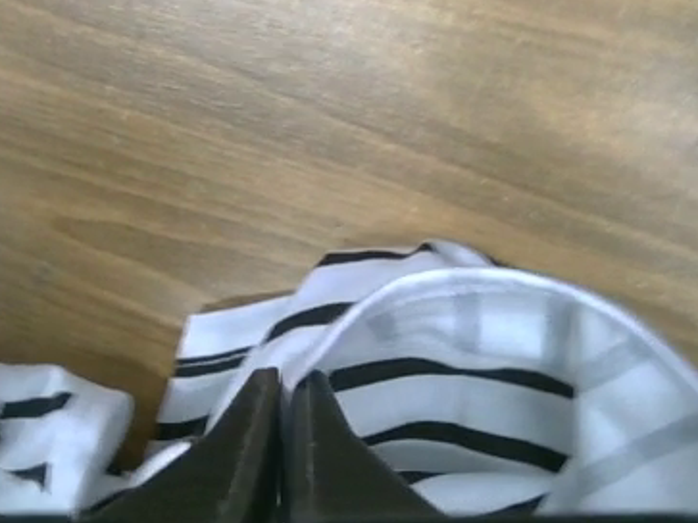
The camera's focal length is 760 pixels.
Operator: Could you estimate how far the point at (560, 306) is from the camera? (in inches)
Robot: around 7.1 in
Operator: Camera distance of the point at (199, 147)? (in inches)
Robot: around 7.9 in
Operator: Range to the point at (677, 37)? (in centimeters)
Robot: around 17.8 cm
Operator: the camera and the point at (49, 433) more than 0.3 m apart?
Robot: no
